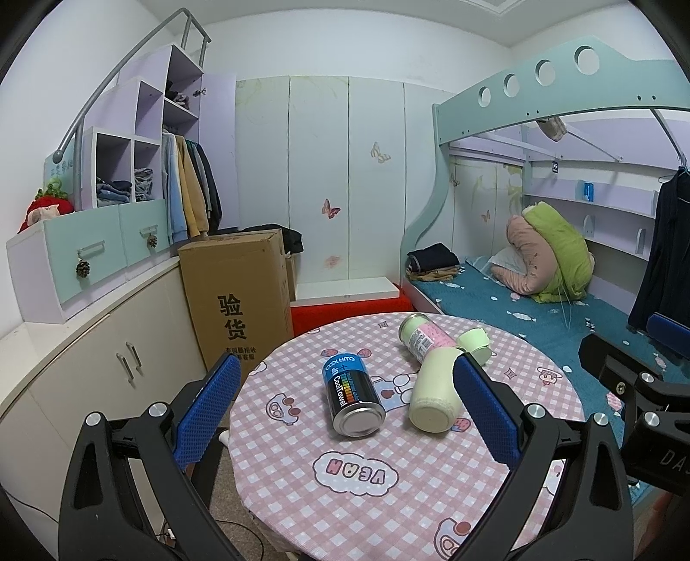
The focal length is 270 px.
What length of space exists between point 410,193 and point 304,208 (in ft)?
2.46

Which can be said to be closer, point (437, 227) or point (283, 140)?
point (283, 140)

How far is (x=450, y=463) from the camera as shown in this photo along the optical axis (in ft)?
0.80

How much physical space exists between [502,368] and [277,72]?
2011mm

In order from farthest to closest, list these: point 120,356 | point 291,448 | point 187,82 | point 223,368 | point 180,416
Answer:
point 187,82 > point 120,356 > point 291,448 > point 223,368 > point 180,416

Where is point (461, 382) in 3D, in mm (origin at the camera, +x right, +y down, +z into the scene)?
(49, 42, 99)

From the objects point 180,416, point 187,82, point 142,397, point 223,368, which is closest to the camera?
point 180,416

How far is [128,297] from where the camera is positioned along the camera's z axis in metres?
0.66

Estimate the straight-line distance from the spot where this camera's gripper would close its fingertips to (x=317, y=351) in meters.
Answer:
0.39

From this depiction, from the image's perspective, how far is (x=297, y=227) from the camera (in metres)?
1.75

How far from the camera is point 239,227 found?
1.69 metres

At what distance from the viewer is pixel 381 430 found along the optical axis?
0.31 m

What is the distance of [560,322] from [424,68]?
193.5 centimetres

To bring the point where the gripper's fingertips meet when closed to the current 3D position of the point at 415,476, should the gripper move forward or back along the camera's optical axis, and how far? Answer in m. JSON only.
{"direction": "forward", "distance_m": 0.105}

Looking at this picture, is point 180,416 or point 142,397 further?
point 142,397

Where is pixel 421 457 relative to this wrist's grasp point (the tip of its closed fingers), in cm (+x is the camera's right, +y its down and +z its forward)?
(9.3, 17.8, 13.0)

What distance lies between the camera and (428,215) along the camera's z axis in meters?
1.81

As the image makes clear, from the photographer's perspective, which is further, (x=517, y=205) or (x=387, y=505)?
(x=517, y=205)

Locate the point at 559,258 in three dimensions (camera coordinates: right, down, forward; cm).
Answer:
(126.0, -13.4, 118.7)

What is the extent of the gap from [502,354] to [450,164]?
1.70 metres

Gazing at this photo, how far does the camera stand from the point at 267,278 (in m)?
1.08

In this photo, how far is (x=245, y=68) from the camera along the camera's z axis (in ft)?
4.34

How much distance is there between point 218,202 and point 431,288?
1416mm

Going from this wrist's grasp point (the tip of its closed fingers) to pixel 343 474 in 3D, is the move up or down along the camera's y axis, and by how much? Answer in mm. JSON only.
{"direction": "down", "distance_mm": 186}

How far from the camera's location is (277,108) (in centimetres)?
146.9

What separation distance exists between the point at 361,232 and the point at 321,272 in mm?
396

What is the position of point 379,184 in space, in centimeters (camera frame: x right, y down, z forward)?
(23.5, -66.3, 173.0)
